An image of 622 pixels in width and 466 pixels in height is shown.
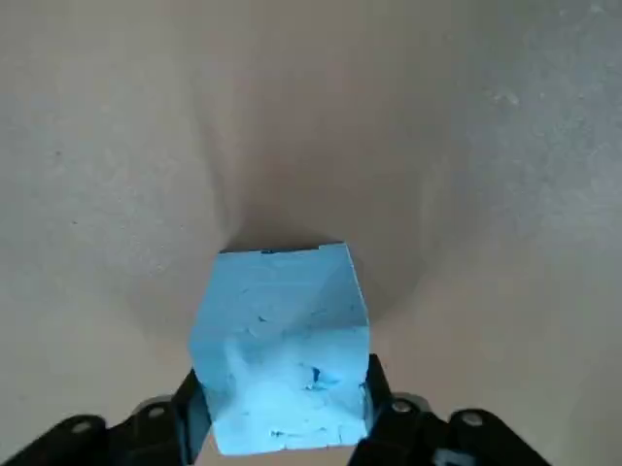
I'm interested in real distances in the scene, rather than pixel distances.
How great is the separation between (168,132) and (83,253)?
6.9 centimetres

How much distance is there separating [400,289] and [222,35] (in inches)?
5.11

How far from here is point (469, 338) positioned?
0.638 feet

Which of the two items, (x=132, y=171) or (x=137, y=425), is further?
(x=132, y=171)

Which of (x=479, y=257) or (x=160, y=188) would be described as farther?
(x=479, y=257)

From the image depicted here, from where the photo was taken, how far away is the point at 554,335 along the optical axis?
196mm

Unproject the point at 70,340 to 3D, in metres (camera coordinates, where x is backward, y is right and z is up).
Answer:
(-0.185, -0.120, -0.052)

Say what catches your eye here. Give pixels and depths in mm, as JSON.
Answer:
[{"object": "blue foam block", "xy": [283, 344], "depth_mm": 115}]

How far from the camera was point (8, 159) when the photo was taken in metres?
0.144

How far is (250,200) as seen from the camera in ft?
0.510

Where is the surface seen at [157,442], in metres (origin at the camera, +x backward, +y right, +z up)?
(-0.091, -0.038, -0.051)

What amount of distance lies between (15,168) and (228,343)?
112 mm

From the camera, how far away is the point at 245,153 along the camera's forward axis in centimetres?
14.7

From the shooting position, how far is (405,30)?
12.9cm

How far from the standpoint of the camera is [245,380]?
0.120 m

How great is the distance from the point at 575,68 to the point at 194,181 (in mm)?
150

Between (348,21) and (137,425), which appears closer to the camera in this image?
(137,425)

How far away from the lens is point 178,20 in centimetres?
12.5
